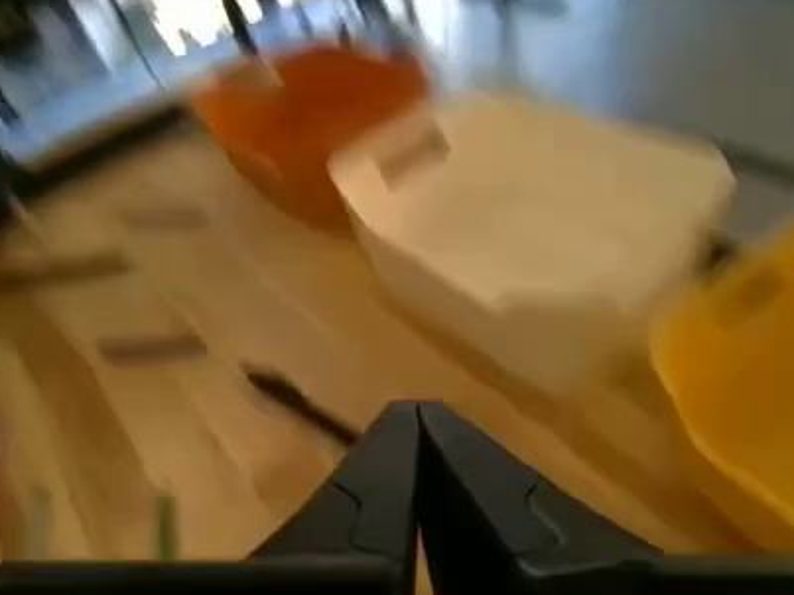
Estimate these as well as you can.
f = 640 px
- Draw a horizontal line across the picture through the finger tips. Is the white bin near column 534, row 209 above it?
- yes
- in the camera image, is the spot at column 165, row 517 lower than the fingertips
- yes
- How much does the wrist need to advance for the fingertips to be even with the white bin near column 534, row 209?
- around 346 millimetres
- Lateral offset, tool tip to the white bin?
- right by 109 millimetres
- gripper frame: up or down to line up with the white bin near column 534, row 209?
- down
